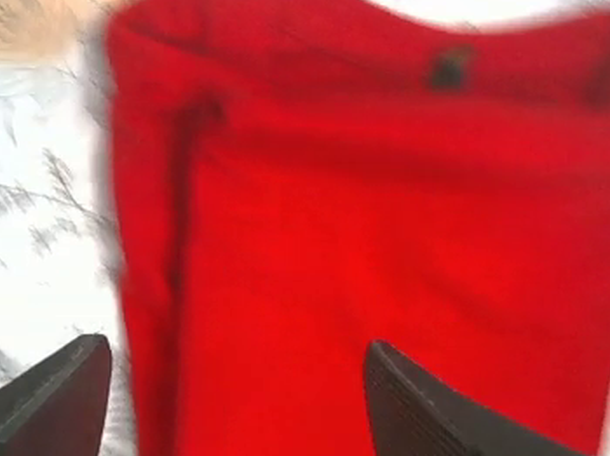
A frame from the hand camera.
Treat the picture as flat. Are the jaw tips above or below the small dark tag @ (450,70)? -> In the picture, the jaw tips are below the small dark tag @ (450,70).
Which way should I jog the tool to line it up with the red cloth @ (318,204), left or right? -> Right.
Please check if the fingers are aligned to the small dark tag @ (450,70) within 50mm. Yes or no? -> No
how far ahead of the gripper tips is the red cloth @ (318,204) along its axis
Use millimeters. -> The red cloth @ (318,204): 88mm.
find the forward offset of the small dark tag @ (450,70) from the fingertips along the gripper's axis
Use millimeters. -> Looks like 140mm.
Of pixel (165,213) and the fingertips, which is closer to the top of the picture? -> Pixel (165,213) is nearer the top of the picture than the fingertips.
